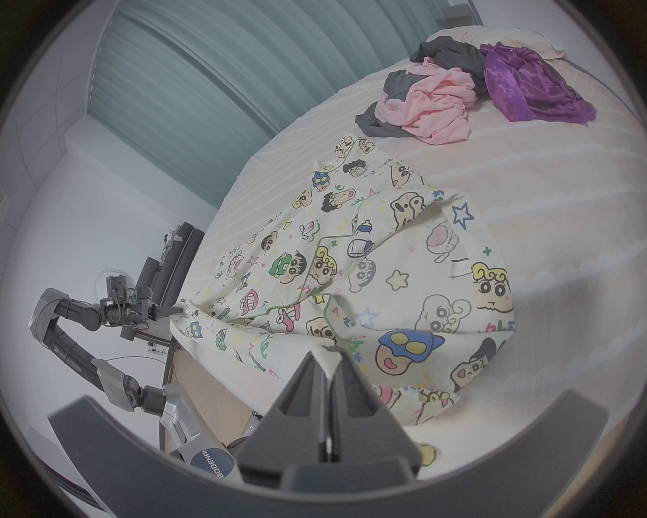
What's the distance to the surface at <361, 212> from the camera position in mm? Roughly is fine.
The z-distance from the camera to the surface at <361, 212> is 219 mm.
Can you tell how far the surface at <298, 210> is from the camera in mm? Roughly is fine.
From the viewpoint of this photo, the surface at <298, 210> is 336 mm away.
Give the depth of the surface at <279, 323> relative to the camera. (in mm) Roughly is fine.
The scene depth at the surface at <279, 323> is 230 mm.
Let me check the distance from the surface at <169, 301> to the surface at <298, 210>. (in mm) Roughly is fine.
A string stretched from the surface at <169, 301> to the surface at <298, 210> would measure 2238 mm.
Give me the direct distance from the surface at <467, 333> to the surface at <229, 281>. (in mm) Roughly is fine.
Measured in 3D, the distance from the surface at <467, 333> to the surface at <229, 281> is 431 mm.
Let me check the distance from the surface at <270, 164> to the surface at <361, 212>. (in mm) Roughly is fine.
The surface at <361, 212> lies at a distance from the surface at <270, 164> of about 718 mm.
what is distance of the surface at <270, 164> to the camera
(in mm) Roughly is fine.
In this image, the depth of the surface at <270, 164> is roughly 744 mm.
